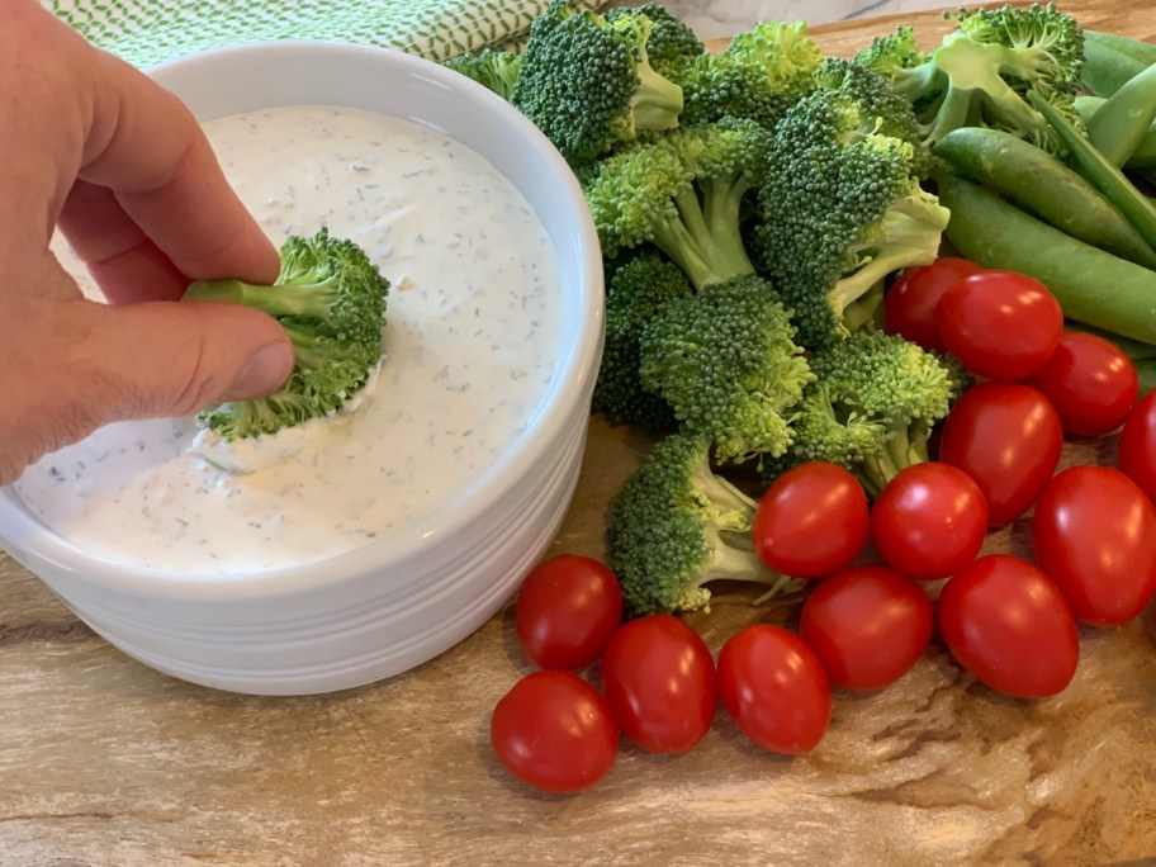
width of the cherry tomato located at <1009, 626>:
0.02 m.
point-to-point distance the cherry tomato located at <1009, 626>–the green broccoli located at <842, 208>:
0.09 m.
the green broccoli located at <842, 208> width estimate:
0.04 m.
